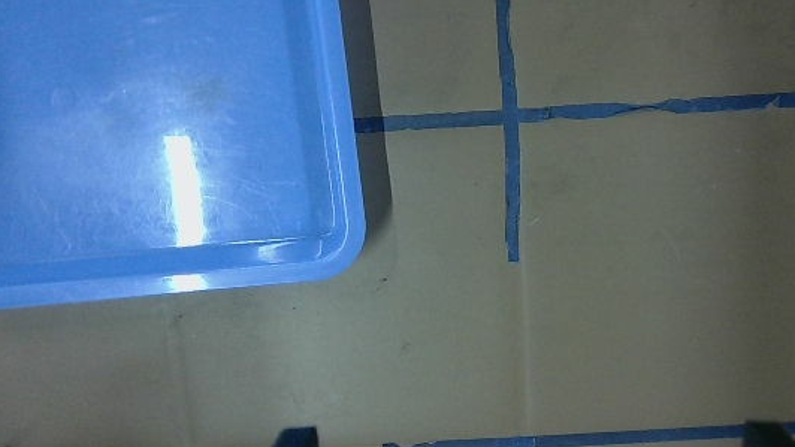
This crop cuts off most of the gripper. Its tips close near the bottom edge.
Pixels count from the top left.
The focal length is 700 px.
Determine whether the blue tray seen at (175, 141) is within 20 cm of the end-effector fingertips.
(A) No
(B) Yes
(A)
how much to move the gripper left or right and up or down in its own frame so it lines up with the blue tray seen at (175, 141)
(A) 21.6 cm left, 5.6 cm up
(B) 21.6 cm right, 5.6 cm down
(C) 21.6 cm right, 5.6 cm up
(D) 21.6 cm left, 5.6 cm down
(A)
